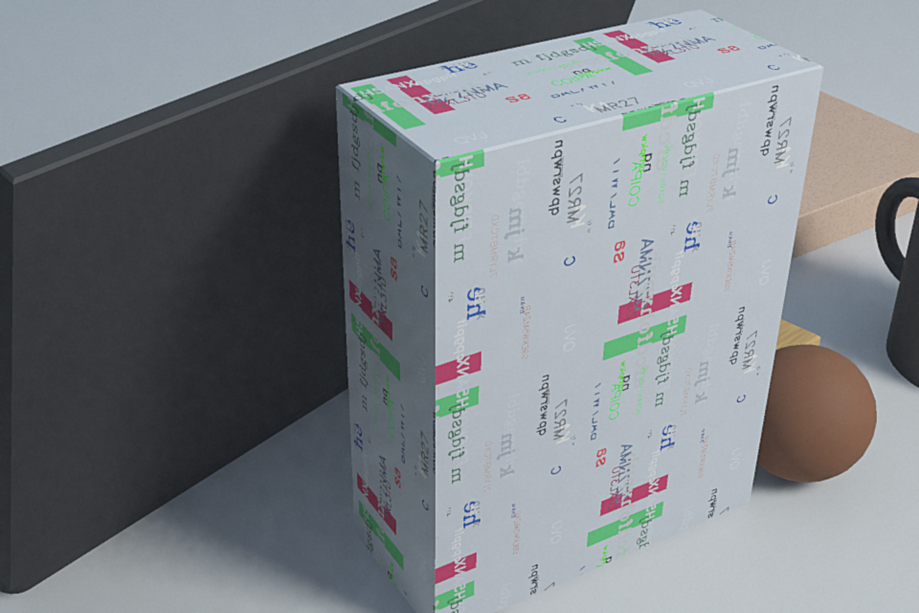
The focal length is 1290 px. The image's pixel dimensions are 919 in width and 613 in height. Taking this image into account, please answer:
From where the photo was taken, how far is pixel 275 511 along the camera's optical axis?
0.521 m

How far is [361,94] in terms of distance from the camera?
1.322 feet

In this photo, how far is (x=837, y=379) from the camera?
1.675ft

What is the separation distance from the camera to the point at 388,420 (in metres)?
0.447

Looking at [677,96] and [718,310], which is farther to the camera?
[718,310]

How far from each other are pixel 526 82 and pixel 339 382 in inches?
8.36

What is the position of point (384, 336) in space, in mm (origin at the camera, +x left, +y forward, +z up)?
(25, 430, -10)

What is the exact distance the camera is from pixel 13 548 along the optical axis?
455mm

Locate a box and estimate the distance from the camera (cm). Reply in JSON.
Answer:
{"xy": [564, 297], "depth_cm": 41.6}

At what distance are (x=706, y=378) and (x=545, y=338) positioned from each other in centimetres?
8.5

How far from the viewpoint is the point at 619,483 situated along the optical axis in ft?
1.566

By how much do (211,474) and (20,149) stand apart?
356 mm

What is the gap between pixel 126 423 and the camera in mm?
462

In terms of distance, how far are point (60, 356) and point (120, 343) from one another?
0.082 ft

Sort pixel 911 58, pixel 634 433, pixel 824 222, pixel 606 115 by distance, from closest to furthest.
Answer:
pixel 606 115
pixel 634 433
pixel 824 222
pixel 911 58

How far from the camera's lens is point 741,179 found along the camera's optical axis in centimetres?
43.3

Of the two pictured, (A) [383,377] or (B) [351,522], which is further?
(B) [351,522]

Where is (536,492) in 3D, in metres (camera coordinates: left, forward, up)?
(-0.027, 0.455, -0.066)
